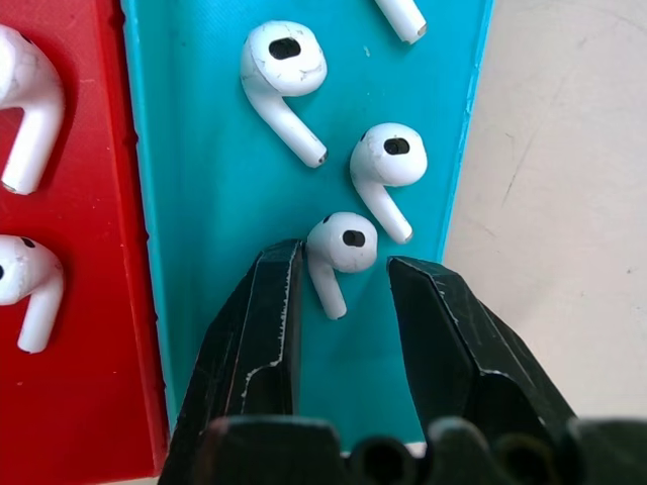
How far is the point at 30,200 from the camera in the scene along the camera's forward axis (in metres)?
0.082

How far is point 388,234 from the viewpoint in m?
0.103

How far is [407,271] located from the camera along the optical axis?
0.283 feet

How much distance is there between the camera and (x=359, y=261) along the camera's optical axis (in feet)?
0.297

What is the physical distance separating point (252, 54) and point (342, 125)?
0.027m

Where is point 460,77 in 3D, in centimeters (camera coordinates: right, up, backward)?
(3.4, 3.9, -9.4)

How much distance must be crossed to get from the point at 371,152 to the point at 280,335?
4.6 cm

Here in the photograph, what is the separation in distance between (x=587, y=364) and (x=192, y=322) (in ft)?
0.465

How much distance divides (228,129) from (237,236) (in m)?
0.024

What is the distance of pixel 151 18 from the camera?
67mm

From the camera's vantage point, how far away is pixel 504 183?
0.110 metres

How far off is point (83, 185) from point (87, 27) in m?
0.030

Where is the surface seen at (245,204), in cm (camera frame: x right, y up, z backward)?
(-1.6, 0.8, -9.1)

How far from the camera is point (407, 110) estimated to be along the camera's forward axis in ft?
0.308

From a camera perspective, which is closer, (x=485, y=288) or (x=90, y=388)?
(x=90, y=388)

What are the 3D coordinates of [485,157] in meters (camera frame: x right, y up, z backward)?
(0.045, 0.022, -0.105)

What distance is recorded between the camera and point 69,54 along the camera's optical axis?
7.3 centimetres

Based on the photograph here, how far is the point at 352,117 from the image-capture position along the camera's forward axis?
0.092m

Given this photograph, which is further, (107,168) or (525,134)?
(525,134)

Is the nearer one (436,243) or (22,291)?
(22,291)

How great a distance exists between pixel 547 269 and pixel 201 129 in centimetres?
11.0
